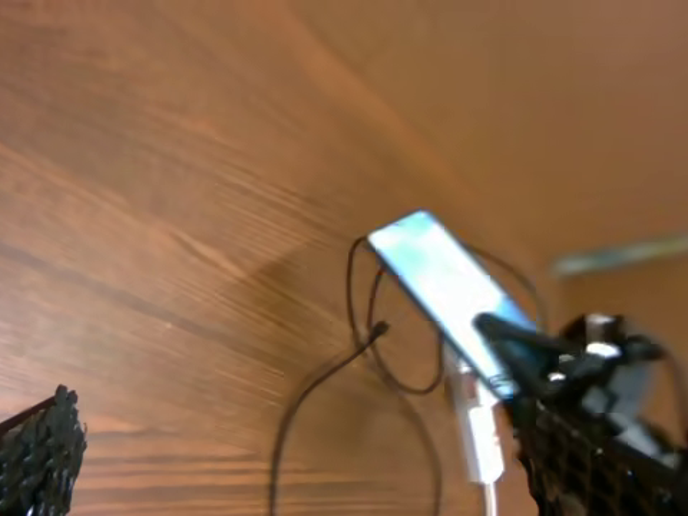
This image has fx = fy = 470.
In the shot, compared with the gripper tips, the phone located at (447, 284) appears higher.
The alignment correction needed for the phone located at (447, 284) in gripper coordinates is 114 mm to the right and 114 mm down.
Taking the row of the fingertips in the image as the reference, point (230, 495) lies below it.
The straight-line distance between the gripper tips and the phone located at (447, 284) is 308 mm.
